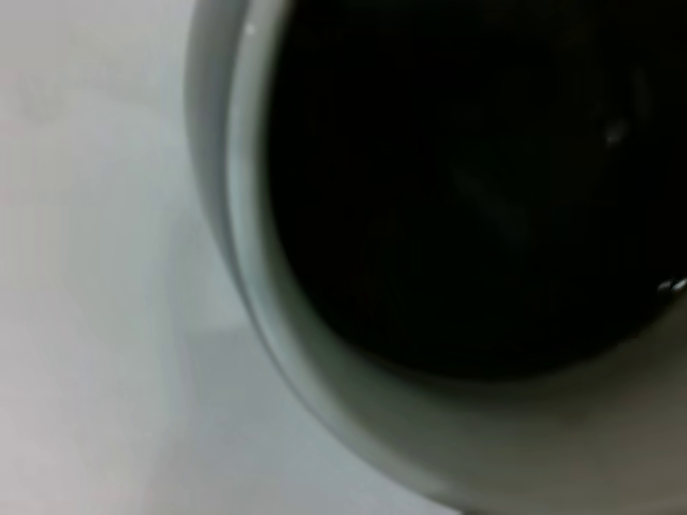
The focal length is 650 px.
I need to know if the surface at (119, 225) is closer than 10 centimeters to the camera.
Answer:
no
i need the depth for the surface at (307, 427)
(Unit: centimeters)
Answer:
18.5
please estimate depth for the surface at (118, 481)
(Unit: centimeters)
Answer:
18.1
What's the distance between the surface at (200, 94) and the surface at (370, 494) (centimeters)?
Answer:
12.4
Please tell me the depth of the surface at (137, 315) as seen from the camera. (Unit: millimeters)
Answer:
166
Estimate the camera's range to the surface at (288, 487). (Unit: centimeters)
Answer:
19.1
